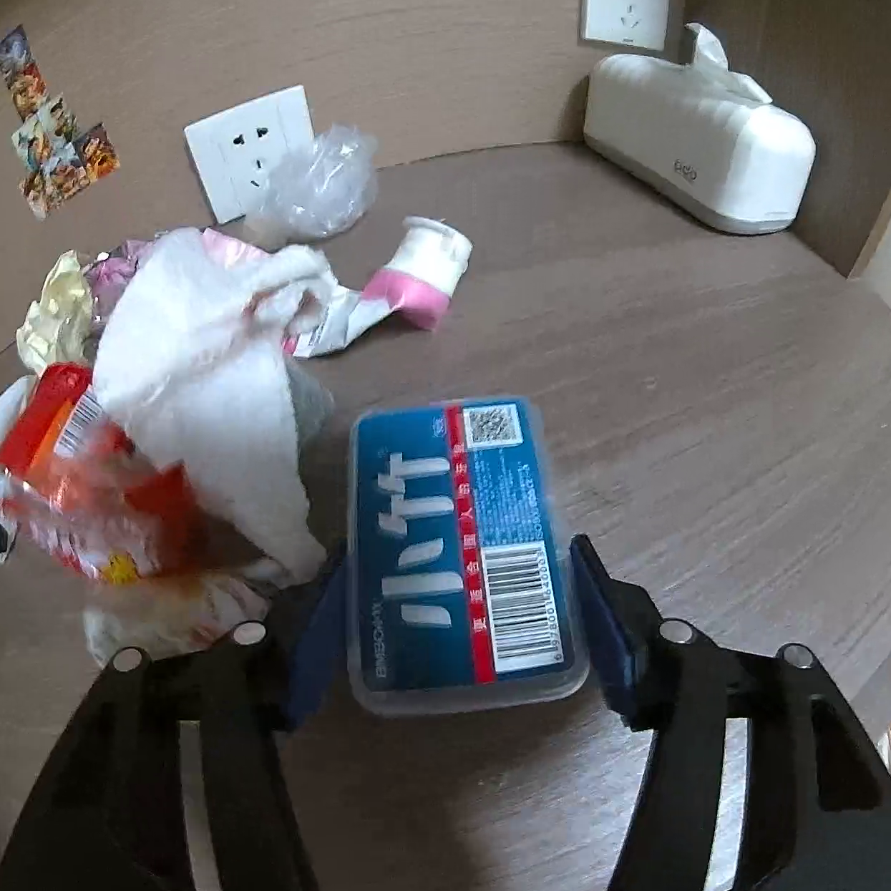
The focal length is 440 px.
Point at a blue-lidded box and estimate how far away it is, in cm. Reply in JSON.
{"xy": [457, 544], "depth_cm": 10.1}
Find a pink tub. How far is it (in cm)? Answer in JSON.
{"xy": [425, 269], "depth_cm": 15.3}
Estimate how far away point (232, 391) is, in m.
0.109
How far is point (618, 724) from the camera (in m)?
0.101
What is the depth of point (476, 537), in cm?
10.2
